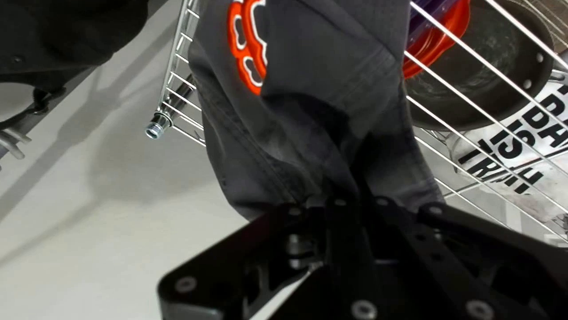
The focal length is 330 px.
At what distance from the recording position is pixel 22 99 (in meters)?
0.718

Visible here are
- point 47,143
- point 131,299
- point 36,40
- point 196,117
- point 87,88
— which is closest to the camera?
point 36,40

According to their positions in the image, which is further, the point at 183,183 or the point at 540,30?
the point at 183,183

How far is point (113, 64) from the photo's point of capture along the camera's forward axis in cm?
82.6

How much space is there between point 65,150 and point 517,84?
0.866 metres

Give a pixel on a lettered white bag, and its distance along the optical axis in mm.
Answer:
[510,151], 571 mm

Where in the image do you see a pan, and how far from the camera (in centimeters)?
(492, 84), 55.0 centimeters

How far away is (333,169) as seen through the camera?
148 millimetres

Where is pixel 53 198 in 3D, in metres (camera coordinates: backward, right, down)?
(-0.644, -0.458, 0.074)

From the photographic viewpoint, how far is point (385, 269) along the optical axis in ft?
0.308

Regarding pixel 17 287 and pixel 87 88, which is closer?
pixel 17 287

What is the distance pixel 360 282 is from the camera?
7.7cm

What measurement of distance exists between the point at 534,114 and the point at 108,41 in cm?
61.9

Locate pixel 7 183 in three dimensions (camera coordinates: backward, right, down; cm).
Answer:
(-63.2, -54.0, 4.4)

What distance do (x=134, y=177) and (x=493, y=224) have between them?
719 mm

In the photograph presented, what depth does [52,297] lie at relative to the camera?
1.872 ft

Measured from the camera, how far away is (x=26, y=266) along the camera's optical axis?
0.580m

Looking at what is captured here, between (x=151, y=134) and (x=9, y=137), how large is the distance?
292 mm

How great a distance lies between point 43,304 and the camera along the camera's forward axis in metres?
0.563
